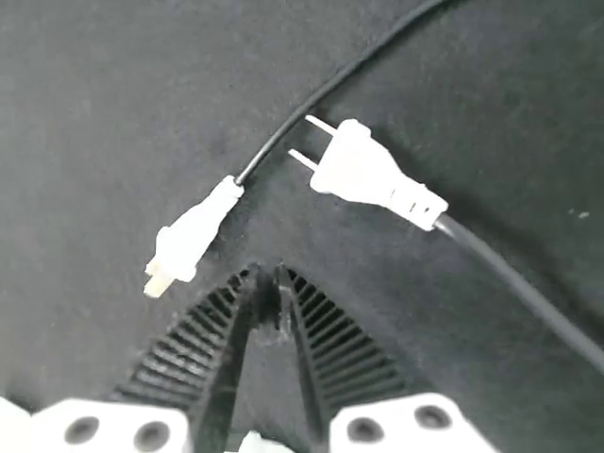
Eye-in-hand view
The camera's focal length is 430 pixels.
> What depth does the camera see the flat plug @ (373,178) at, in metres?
~0.126 m
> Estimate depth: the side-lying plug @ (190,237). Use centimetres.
~15.5 cm
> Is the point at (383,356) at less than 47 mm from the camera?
no
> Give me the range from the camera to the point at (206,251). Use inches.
~6.7 in
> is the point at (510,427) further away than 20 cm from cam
no
